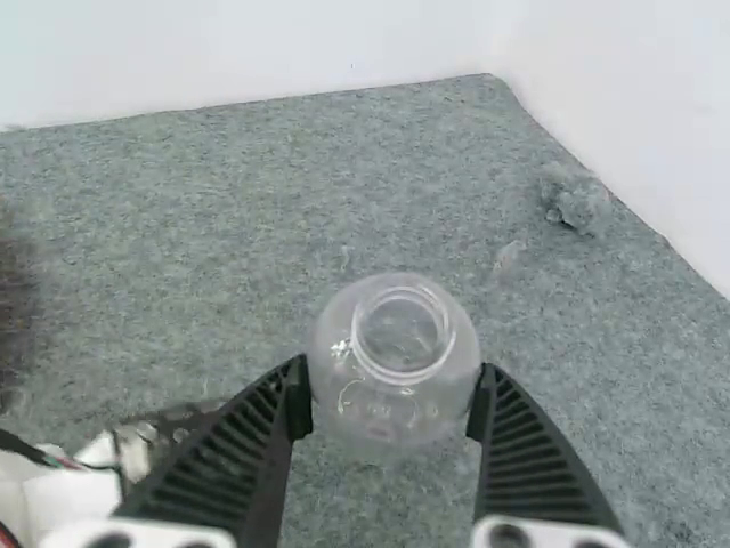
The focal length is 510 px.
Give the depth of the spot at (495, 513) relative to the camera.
3.3 in.
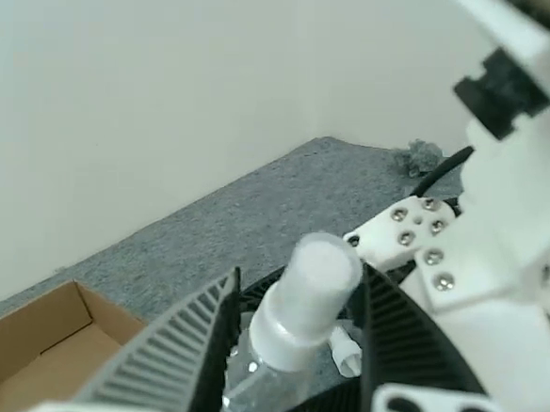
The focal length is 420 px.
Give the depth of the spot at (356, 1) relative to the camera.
26.0 in.
